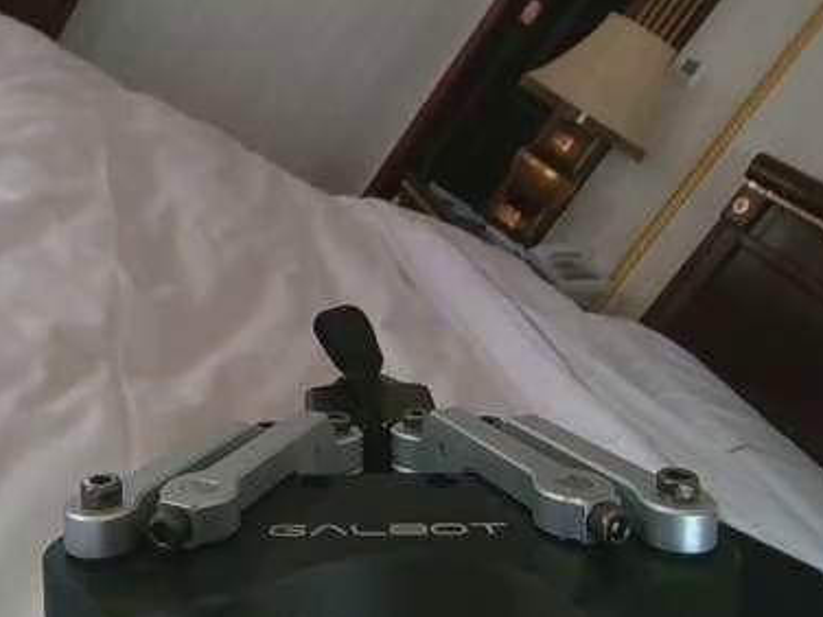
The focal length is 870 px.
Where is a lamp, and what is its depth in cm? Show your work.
Position in the image: (605, 86)
Opposite edges: (506, 178), (671, 48)
Size in pixels = sqrt((671 - 506)^2 + (178 - 48)^2) = 210 px
Actual size ≈ 60.0 cm
Depth = focal length * actual size / size in pixels = 870 * 60.0 / 210 = 248.6 cm
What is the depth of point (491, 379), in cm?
120.7
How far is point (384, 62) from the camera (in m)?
3.71
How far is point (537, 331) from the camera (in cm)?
131.6
